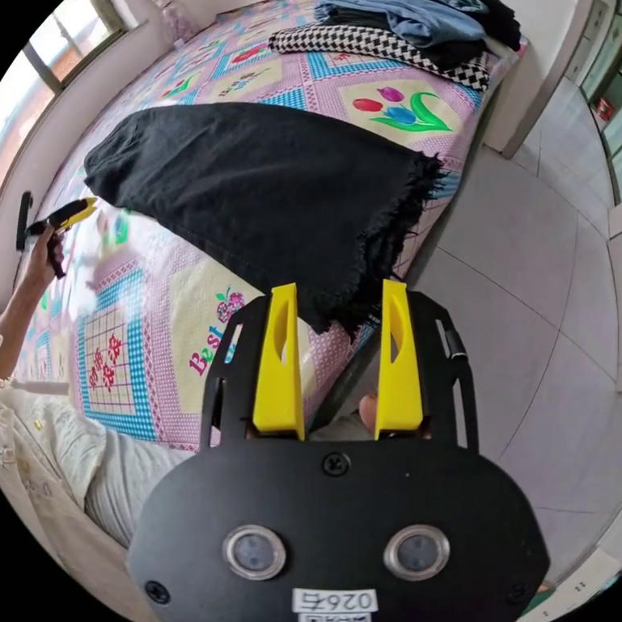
Operator: Tell me how far into the scene the jeans located at (x=261, y=196) sits, measured from the camera. [cm]
Robot: 21.1 centimeters
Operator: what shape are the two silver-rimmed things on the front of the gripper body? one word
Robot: round
Operator: Give an estimate of the distance between the frayed hem located at (x=407, y=223) and the jeans located at (x=261, y=196). [cm]
Robot: 14.5 centimeters
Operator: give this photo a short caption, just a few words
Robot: gripper facing black clothing on a colorful bed
Operator: camera to the tiled floor located at (x=536, y=319) longer than camera to pixel (x=169, y=416)?
Robot: yes
Operator: Is pixel (x=499, y=116) or pixel (x=288, y=91) the nearer one?
Robot: pixel (x=288, y=91)
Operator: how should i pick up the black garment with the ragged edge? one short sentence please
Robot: grip the solid fabric a bit in from the ragged edge so the loose threads don't snag.
